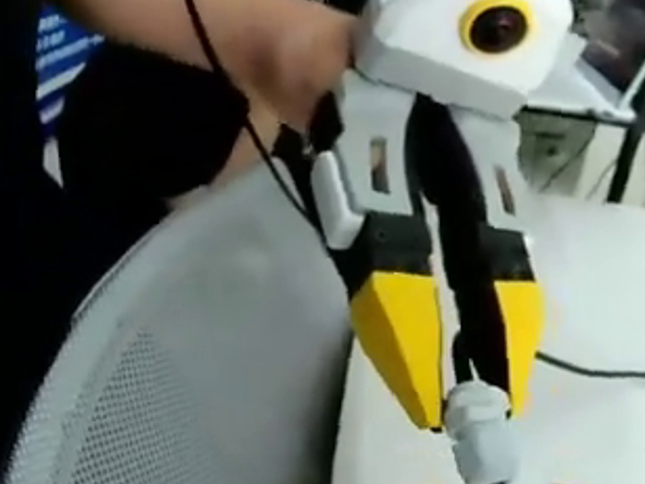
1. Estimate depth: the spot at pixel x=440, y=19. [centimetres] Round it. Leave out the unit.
14
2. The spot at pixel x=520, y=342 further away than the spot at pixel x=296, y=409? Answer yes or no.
No
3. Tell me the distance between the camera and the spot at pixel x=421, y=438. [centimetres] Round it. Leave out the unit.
30
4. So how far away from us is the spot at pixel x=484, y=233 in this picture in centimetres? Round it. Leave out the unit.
16
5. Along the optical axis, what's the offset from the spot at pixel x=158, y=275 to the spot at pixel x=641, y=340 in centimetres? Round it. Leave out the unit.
8
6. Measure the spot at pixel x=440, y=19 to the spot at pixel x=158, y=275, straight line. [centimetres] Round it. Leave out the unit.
21
